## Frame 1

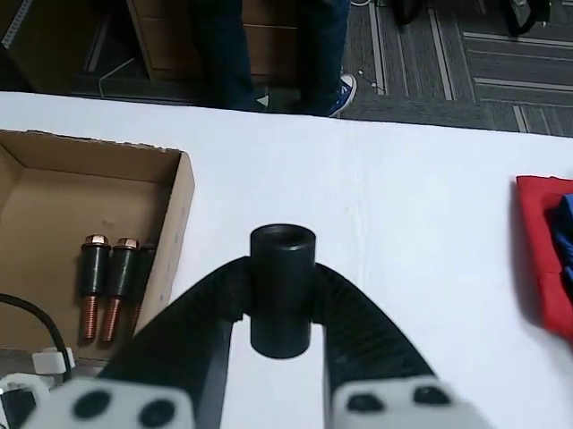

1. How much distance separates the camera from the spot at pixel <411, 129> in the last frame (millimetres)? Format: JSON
{"result_mm": 394}
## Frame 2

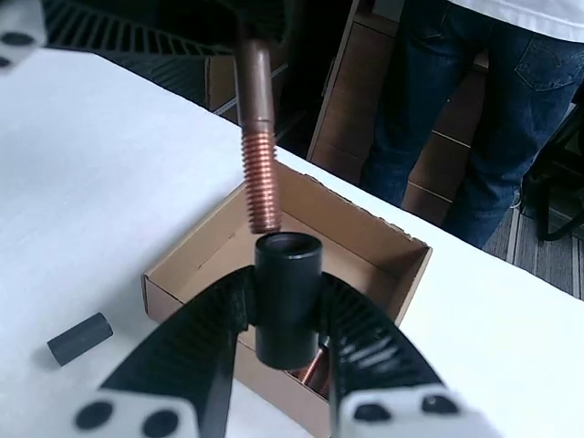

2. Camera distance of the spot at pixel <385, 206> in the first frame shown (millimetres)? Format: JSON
{"result_mm": 354}
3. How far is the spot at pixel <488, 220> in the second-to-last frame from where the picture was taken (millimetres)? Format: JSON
{"result_mm": 355}
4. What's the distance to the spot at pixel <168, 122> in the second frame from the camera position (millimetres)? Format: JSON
{"result_mm": 442}
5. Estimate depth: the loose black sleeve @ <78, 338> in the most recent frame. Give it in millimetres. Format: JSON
{"result_mm": 261}
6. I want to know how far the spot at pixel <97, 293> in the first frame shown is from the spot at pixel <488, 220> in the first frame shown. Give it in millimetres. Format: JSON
{"result_mm": 322}
